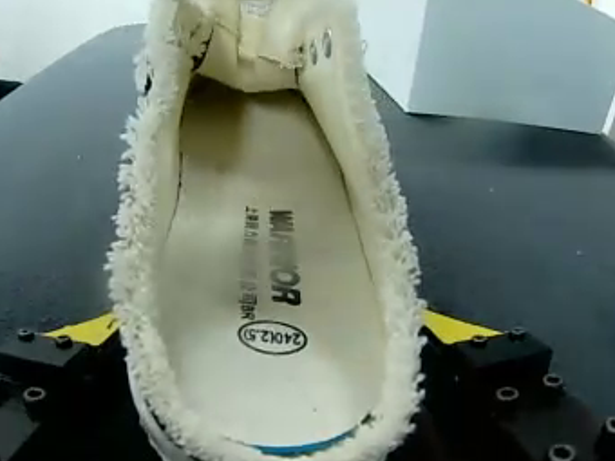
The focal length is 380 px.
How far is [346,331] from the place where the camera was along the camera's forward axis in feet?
0.32

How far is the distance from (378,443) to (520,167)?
25.1 centimetres

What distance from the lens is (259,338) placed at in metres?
0.09

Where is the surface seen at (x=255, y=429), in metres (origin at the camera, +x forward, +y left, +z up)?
(0.070, 0.010, -0.041)

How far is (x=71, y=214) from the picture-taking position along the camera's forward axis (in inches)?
6.23

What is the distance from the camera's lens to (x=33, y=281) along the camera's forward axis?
12.4 cm

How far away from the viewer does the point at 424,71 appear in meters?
0.28

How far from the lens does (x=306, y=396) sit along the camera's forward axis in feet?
0.26

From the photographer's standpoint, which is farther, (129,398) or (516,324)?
(516,324)

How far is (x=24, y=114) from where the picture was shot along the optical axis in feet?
0.78

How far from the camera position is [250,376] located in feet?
0.27

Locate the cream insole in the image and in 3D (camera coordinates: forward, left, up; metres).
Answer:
(272,275), at (0.112, 0.010, -0.013)

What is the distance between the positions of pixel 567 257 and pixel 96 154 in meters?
0.28

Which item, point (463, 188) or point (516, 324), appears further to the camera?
point (463, 188)

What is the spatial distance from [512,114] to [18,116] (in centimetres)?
44.5

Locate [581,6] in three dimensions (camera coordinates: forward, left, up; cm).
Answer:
(24.8, -27.4, 20.0)

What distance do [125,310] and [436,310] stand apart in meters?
0.12

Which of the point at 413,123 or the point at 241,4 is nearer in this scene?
the point at 241,4
